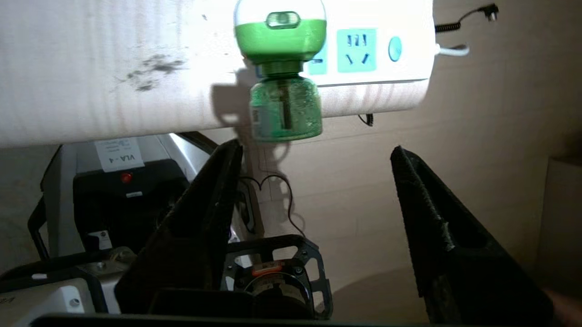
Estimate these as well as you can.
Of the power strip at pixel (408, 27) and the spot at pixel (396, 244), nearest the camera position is the power strip at pixel (408, 27).
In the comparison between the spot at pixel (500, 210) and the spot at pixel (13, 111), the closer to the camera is the spot at pixel (13, 111).
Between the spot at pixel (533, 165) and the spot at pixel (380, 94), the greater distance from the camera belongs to the spot at pixel (533, 165).
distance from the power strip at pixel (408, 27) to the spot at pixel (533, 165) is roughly 1315 mm
